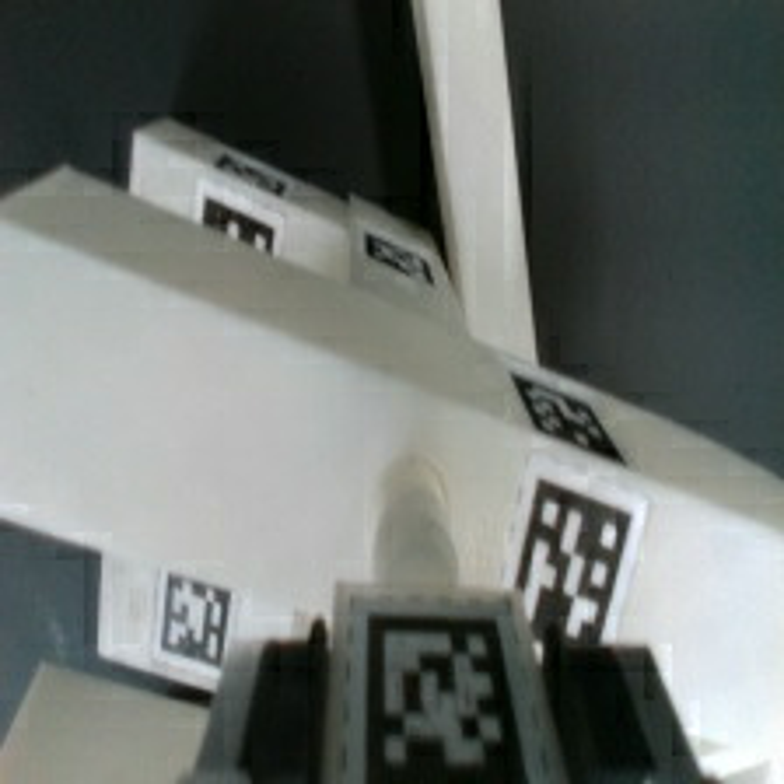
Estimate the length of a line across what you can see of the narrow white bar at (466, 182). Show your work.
True span ≈ 2.2 cm
Edge pixels: (439, 186), (516, 177)
Span in the image = √((516 − 439)² + (186 − 177)²) = 78 px
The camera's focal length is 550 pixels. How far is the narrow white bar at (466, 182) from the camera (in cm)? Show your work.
Distance from the camera = focal length × true span / span in the image = 550 × 2.2 / 78 = 15.5 cm
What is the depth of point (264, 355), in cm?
9.3
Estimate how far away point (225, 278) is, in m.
0.101
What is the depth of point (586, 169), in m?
0.192
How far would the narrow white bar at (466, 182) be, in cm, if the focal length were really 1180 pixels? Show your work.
Distance from the camera = focal length × true span / span in the image = 1180 × 2.2 / 78 = 33.3 cm
